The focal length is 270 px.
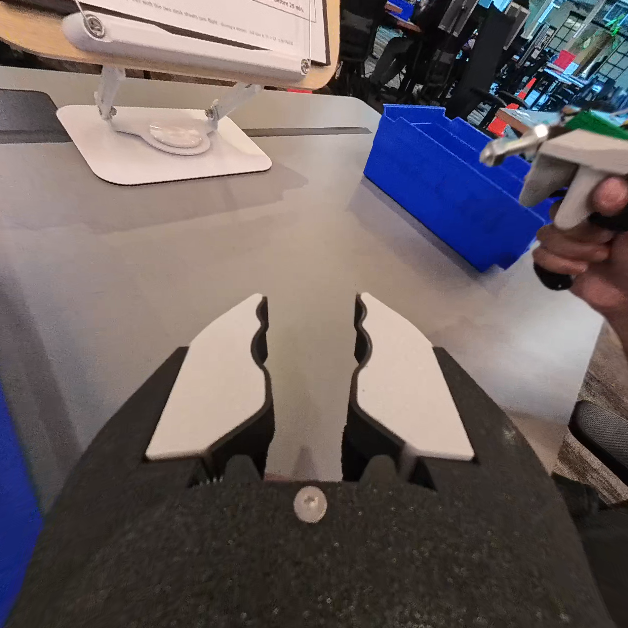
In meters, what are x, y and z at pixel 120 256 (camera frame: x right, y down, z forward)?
(-0.174, -0.052, 0.245)

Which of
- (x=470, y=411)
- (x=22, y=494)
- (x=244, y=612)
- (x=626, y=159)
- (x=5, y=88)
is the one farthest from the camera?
(x=5, y=88)

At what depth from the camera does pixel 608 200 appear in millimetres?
187

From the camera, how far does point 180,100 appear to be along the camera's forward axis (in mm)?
443

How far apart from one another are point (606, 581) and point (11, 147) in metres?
0.62

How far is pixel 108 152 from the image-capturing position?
315mm

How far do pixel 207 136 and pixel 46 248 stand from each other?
0.28 metres

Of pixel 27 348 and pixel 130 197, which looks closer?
pixel 27 348

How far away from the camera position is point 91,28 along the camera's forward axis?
0.611ft

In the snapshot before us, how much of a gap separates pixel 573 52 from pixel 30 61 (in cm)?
717.1

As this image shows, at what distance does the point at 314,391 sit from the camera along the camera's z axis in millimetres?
227

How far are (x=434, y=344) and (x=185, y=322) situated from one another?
0.834 feet

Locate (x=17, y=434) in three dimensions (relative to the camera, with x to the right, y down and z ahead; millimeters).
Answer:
(-173, 70, 158)

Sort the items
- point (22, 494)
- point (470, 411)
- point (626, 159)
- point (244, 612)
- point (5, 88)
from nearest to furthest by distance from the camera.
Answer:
1. point (244, 612)
2. point (470, 411)
3. point (22, 494)
4. point (626, 159)
5. point (5, 88)

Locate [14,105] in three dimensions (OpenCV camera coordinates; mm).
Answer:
(-348, -243, 319)

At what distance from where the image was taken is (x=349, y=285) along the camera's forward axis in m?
0.31

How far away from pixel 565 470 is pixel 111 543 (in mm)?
1628

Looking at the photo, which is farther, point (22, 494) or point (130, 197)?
point (130, 197)

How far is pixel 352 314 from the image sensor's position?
0.29m

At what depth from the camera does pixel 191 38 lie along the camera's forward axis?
0.725 feet

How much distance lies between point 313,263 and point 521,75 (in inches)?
220.62

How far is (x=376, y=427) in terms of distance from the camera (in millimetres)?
66

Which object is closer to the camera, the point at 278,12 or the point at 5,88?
the point at 278,12
